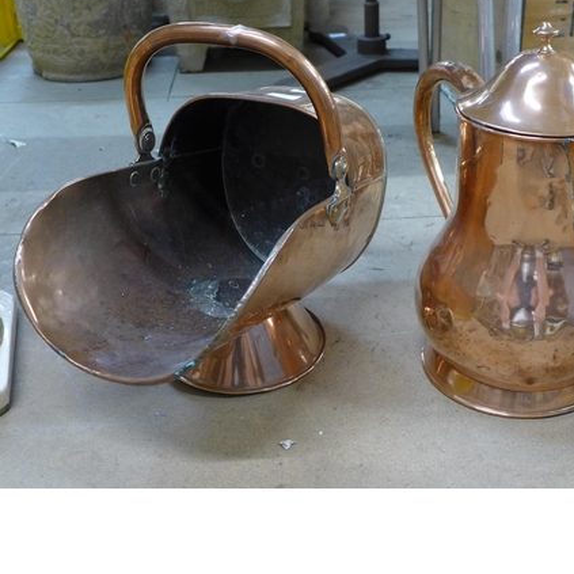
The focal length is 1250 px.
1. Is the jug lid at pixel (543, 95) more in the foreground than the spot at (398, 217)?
Yes.
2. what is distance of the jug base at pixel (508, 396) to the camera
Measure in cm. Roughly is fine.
113cm.
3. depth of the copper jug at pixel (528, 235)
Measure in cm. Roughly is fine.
106cm.
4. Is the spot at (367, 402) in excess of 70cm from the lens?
Yes.
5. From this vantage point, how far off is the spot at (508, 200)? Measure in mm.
1054mm.
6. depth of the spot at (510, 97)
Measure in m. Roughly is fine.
1.03m.
